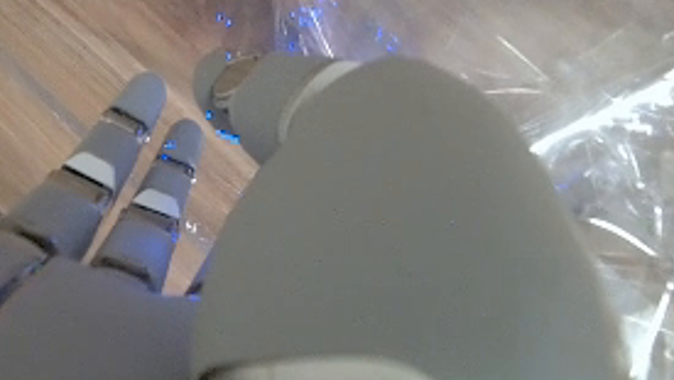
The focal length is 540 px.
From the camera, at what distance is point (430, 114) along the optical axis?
0.067 m

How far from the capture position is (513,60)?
15.4 centimetres

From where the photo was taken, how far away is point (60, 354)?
0.058 m

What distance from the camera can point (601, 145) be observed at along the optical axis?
0.155m

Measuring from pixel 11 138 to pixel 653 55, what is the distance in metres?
0.394

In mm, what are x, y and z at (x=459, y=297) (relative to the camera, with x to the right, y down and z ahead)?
(11, 9, 53)

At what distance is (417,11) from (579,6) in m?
0.041

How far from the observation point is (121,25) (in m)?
0.231

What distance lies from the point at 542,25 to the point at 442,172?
10.2 cm

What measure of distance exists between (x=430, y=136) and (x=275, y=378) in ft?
0.100

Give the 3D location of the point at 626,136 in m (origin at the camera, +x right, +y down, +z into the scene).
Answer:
(0.072, -0.013, 0.151)

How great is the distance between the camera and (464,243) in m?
0.056

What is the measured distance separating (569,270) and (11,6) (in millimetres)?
303

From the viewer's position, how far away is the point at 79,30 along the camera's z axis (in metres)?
0.249

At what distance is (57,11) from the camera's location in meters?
0.248

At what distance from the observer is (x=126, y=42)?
23.7cm

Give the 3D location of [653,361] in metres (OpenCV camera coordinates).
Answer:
(0.097, 0.049, 0.191)

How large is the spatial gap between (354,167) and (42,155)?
366 mm
